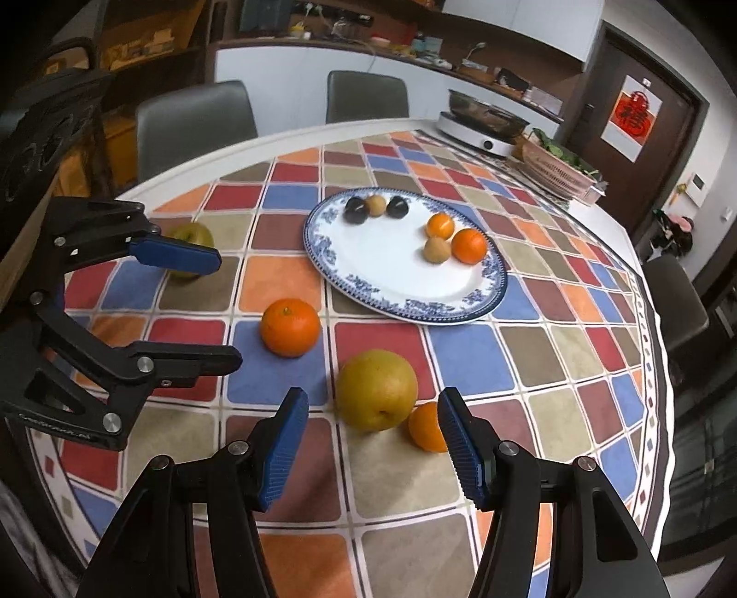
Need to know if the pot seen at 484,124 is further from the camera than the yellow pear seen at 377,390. yes
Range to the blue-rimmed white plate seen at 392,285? It's about 0.248 meters away.
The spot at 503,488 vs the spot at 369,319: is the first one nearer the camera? yes
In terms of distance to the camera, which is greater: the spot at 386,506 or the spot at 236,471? The spot at 386,506, by depth.
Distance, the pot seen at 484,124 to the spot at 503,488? My estimate is 0.825 meters.
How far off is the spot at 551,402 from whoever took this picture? About 0.208 meters.
